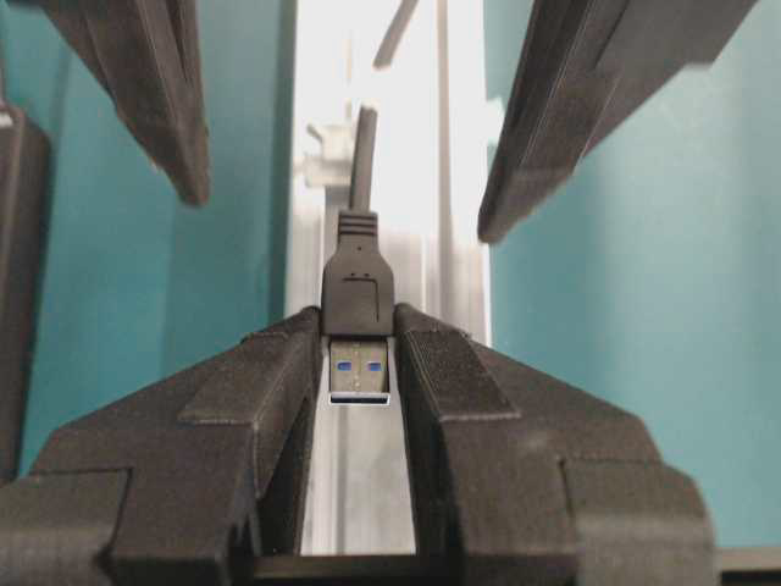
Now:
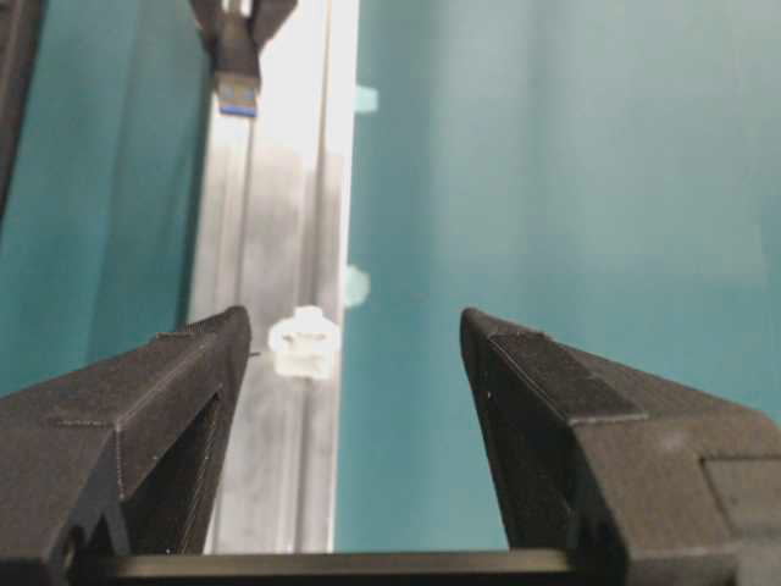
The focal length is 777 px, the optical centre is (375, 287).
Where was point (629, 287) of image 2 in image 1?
out of view
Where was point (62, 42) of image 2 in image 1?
[56, 338]
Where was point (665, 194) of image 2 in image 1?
out of view
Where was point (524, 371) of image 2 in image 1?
on the gripper
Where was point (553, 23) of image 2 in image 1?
[777, 232]
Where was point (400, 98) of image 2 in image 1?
hidden
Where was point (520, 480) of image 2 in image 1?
on the gripper
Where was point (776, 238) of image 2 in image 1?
out of view
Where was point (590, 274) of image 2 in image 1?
out of view
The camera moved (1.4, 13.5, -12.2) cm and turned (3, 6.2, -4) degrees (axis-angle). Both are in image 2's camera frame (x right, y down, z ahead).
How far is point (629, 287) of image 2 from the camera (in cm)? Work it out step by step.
Match in image 1: out of view, so can't triangulate
Depth by eye ~ 34.2 cm
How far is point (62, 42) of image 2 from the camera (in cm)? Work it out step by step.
Match in image 1: (56, 338)
Lens distortion: small
Corrected for the turn = (56, 338) rotated by (-3, -6.2, 4) degrees = (-53, 356)
Shift in y = 356 - 42 = 314 px
Pixels from centre = 356 - 287 = 69 px
Depth = (focal length * move down - pixels from centre * move ahead) / shift = (777 * 13.5 - 69 * (-12.2)) / 314 = (10489.5 - (-841.8)) / 314 = 11331.3 / 314 = 36.1 cm
